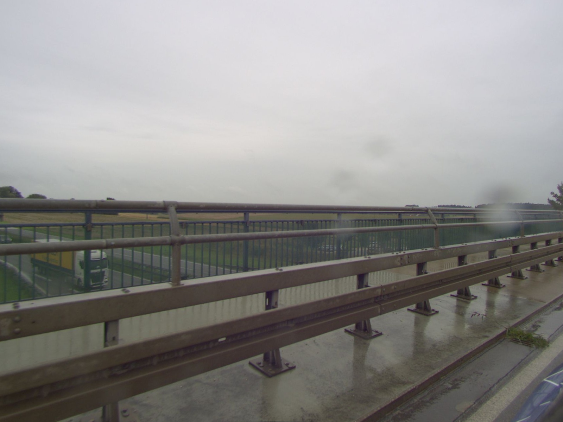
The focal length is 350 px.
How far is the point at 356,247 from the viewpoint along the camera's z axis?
7.98 metres

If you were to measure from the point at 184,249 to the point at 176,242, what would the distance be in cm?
16

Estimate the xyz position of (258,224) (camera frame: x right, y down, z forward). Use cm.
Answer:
(-41, 22, 614)

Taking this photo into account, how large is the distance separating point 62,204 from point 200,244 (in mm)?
3319

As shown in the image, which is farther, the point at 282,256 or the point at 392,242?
the point at 392,242

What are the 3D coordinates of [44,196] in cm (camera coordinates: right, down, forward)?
(-141, -8, 204)

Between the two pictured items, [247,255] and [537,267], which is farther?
[537,267]

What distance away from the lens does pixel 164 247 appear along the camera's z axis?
5.03m

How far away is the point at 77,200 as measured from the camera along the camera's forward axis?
2168 millimetres

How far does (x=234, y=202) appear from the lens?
9.68 ft

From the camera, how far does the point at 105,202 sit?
7.45 feet

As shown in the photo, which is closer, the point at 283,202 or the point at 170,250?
the point at 283,202

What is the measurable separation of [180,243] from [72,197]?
3.12 metres

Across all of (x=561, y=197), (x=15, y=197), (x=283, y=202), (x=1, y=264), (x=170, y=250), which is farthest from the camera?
(x=561, y=197)

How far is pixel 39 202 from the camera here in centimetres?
204

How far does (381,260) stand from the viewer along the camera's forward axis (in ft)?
27.9

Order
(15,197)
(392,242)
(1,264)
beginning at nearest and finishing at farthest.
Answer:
(15,197) → (1,264) → (392,242)

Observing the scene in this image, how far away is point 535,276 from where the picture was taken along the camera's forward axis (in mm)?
7281

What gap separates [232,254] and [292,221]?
143 centimetres

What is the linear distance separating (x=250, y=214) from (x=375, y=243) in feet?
12.1

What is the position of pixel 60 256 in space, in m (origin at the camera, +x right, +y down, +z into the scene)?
(-2.68, 0.54, 4.18)

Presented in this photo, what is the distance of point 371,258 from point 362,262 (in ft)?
1.21

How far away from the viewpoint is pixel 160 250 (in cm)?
497
